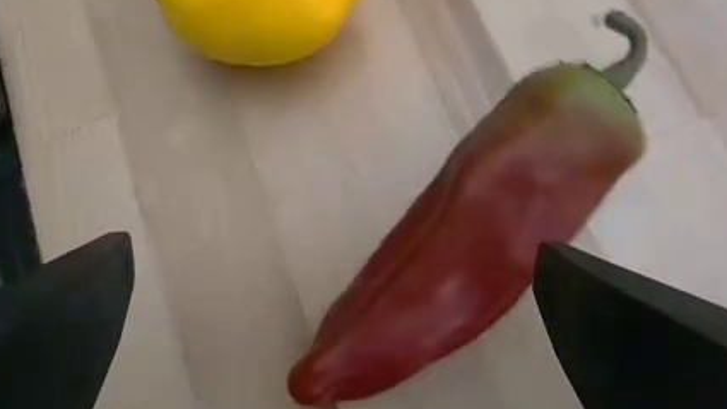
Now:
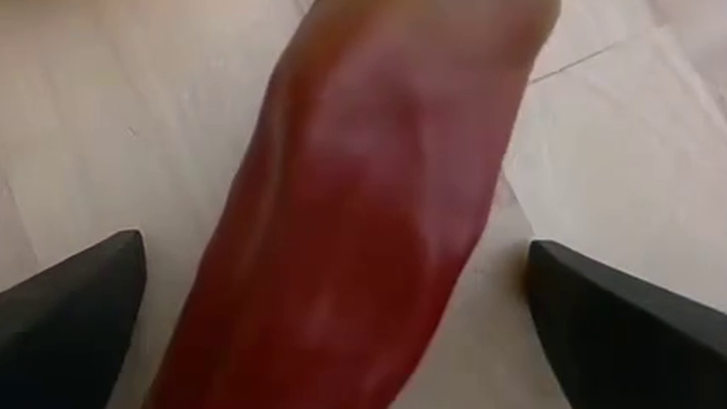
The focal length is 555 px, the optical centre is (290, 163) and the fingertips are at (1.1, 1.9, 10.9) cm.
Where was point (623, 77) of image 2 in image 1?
[673, 152]
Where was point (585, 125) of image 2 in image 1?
[646, 188]
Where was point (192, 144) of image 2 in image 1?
[380, 190]
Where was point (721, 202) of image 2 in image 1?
out of view
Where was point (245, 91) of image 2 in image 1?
[415, 163]
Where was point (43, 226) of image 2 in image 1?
[292, 234]
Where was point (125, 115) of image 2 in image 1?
[340, 173]
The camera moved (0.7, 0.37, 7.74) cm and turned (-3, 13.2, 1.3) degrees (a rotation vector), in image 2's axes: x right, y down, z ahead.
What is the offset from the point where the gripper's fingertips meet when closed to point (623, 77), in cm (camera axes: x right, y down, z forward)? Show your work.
Same point in image 1: (673, 152)
Lens distortion: small
Without the rotation = (673, 152) rotated by (3, -13.2, -1.3) degrees = (508, 119)
Shift in x = 508 - 623 = -115 px
Pixels from centre = 508 - 290 = 218 px
Depth = (focal length · move right - pixels from centre · move ahead) / shift = (555 · 0.7 - 218 · 7.74) / (-115) = (388.5 - 1687.32) / (-115) = -1298.82 / (-115) = 11.3 cm
Right of the camera = (x - centre x) · depth / focal length = (623 - 290) · 11.3 / 555 = 6.8 cm
Down from the camera = (y - centre y) · depth / focal length = (77 - 163) · 11.3 / 555 = -1.8 cm
From the fingertips = (right, down, depth) - fingertips = (6.8, -1.8, 11.3) - (1.1, 1.9, 10.9) = (5.7, -3.7, 0.4) cm
Between the fingers? no
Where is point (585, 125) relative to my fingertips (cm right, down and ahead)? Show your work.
Same point in image 1: (646, 188)
Lens distortion: small
Without the rotation = (646, 188) rotated by (3, -13.2, -1.3) degrees = (486, 152)
Shift in x = 486 - 585 = -99 px
Pixels from centre = 486 - 290 = 196 px
Depth = (focal length · move right - pixels from centre · move ahead) / shift = (555 · 0.7 - 196 · 7.74) / (-99) = (388.5 - 1517.04) / (-99) = -1128.54 / (-99) = 11.4 cm
Right of the camera = (x - centre x) · depth / focal length = (585 - 290) · 11.4 / 555 = 6.1 cm
Down from the camera = (y - centre y) · depth / focal length = (125 - 163) · 11.4 / 555 = -0.8 cm
From the fingertips = (right, down, depth) - fingertips = (6.1, -0.8, 11.4) - (1.1, 1.9, 10.9) = (5.0, -2.7, 0.5) cm
Between the fingers? no
